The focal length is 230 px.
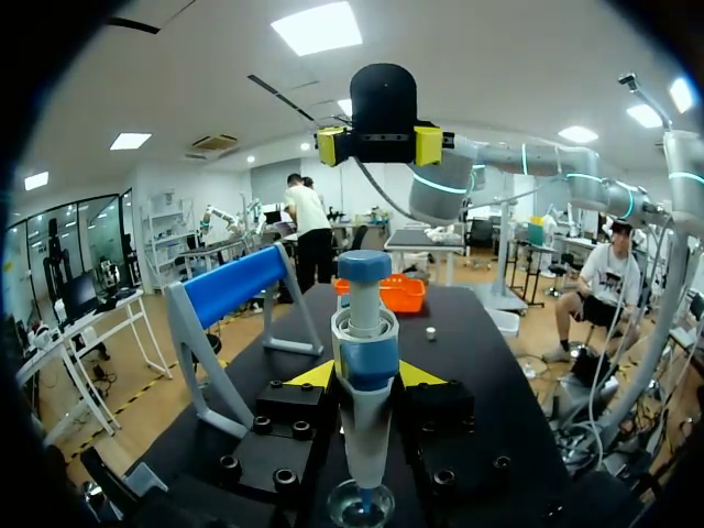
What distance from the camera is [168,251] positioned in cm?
327.2

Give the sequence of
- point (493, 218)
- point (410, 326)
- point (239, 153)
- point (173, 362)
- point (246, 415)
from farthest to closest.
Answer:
point (493, 218) → point (239, 153) → point (173, 362) → point (410, 326) → point (246, 415)

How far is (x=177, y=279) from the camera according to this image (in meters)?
3.47

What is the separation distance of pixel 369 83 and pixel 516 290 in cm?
338.3

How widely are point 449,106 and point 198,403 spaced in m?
3.91

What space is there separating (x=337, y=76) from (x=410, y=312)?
260.5 centimetres

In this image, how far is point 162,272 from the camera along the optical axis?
10.215ft

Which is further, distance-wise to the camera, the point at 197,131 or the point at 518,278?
the point at 518,278

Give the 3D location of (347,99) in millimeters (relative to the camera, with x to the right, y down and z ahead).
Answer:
(-223, -2358, 2478)

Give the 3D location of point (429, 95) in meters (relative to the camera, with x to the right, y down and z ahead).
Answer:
(0.875, -2.399, 2.334)

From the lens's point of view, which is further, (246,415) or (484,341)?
(484,341)

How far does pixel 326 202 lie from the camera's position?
563.7 centimetres

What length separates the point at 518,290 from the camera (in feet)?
9.07

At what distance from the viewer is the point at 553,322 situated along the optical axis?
188.8cm

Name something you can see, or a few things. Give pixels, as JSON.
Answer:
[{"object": "pipette", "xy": [365, 364]}, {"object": "beaker", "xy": [363, 509]}]

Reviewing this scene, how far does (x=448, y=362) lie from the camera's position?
487 millimetres

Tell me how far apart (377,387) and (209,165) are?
235.76 inches

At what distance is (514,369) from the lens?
421 mm
